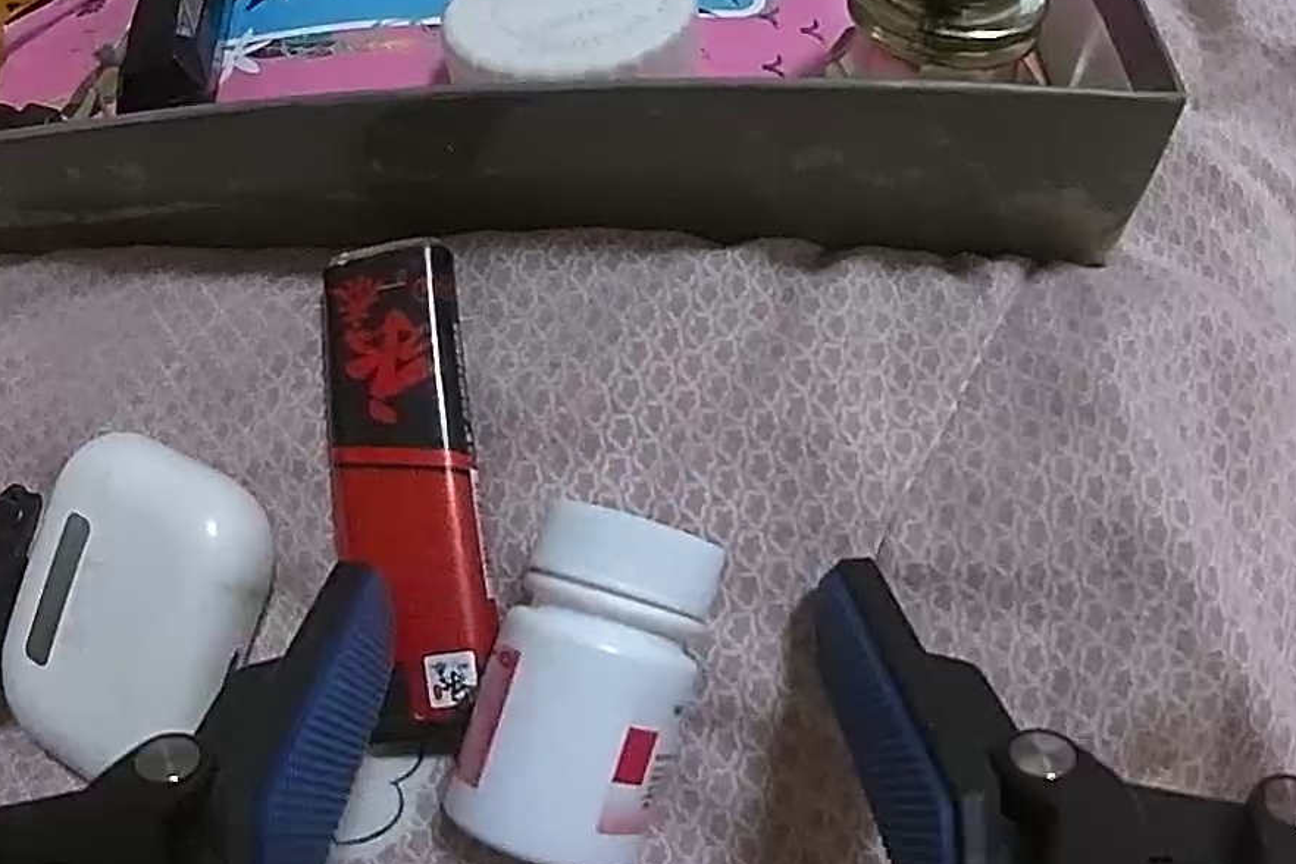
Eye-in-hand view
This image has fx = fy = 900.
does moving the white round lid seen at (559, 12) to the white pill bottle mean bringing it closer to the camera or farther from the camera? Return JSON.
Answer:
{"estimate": "closer"}
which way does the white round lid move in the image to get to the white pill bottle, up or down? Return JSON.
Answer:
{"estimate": "down"}
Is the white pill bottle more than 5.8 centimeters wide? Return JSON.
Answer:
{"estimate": false}
